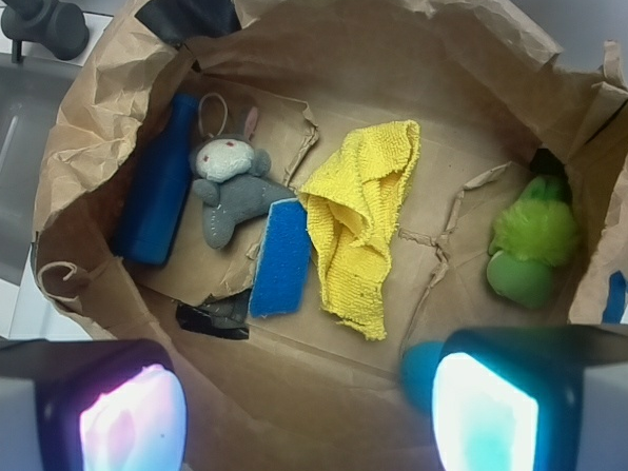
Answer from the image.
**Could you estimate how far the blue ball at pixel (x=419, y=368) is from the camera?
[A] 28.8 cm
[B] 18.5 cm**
[B] 18.5 cm

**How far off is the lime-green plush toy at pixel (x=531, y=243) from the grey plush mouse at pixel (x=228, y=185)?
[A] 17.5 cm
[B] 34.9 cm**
[A] 17.5 cm

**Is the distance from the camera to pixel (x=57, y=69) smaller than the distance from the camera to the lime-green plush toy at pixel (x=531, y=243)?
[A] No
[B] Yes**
[A] No

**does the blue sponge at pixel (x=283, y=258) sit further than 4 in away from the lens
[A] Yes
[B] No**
[A] Yes

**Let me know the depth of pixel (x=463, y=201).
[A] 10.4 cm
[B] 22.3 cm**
[B] 22.3 cm

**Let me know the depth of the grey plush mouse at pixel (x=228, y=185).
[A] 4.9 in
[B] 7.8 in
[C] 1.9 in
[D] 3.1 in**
[B] 7.8 in

